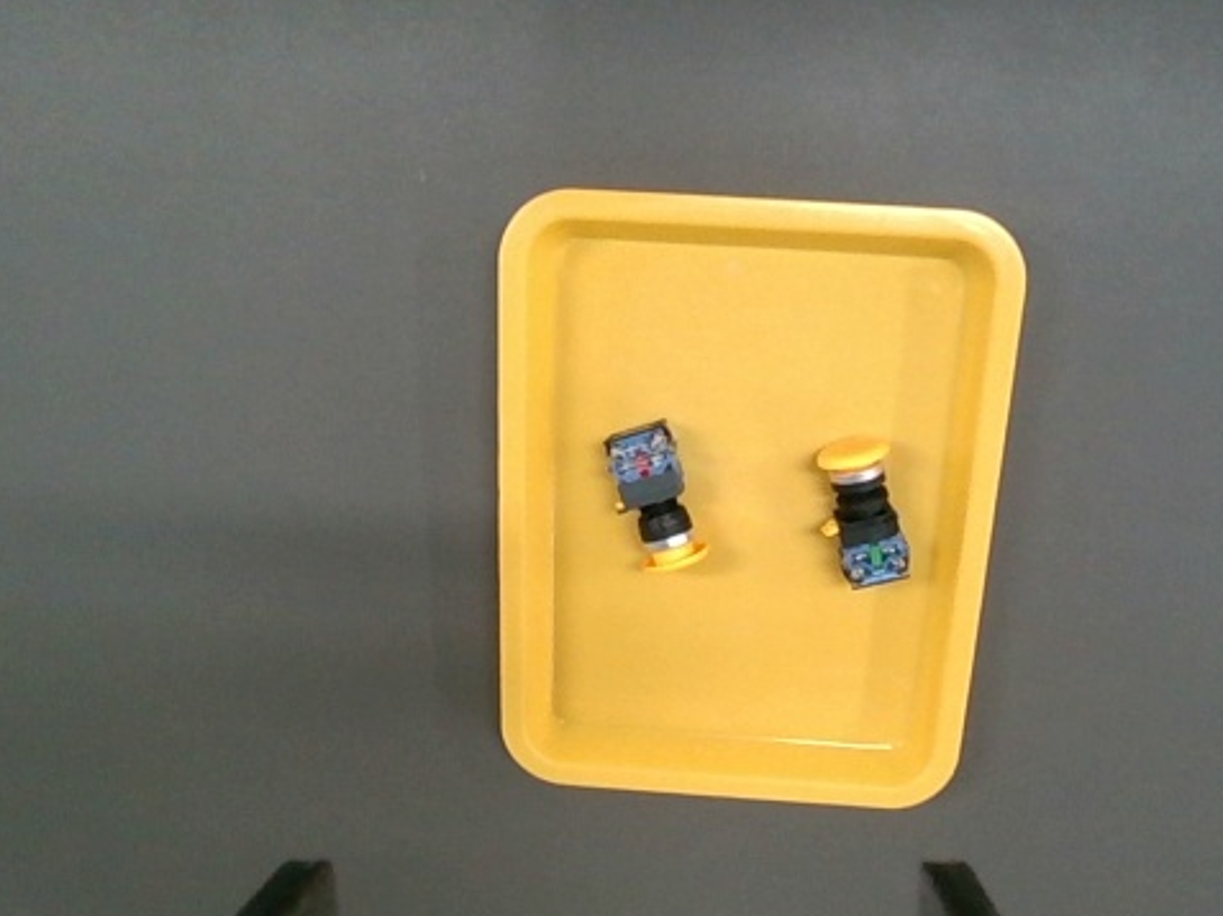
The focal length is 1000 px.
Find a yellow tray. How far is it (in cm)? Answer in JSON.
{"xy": [752, 496], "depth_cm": 55.7}
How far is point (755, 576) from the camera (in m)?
0.570
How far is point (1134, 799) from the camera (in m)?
0.596
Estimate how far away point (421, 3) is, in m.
0.498
